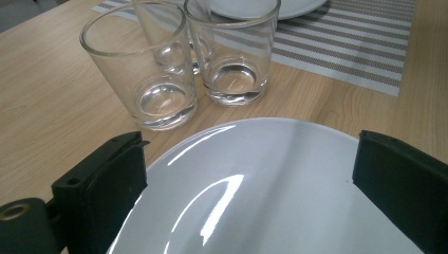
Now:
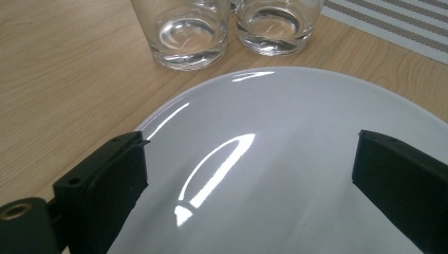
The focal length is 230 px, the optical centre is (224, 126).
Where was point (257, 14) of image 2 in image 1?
[219, 71]
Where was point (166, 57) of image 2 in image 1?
[146, 122]
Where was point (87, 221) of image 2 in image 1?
on the gripper
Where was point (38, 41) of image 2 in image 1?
[33, 122]
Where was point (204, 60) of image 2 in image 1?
[179, 120]
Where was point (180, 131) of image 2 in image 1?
[163, 189]
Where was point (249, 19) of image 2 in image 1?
[214, 77]
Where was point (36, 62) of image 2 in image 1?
[33, 142]
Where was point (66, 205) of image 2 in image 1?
on the gripper
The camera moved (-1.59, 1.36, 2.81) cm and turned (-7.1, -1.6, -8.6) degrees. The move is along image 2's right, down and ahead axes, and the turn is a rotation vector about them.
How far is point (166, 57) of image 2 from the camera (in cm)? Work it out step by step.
Match in image 1: (146, 122)
Lens distortion: small
Without the rotation = (146, 122) rotated by (7.1, 1.6, 8.6) degrees = (156, 82)
Disparity in y = 82 - 57 = 25 px
Pixels from centre = 82 - 126 = -44 px
Depth = (focal length * move down - pixels from centre * move ahead) / disparity = (230 * 1.36 - (-44) * 2.81) / 25 = (312.8 - (-123.64)) / 25 = 436.44 / 25 = 17.5 cm
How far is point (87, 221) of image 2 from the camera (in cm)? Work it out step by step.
Match in image 1: it moves with the camera, so can't triangulate
Estimated depth: about 5.8 cm
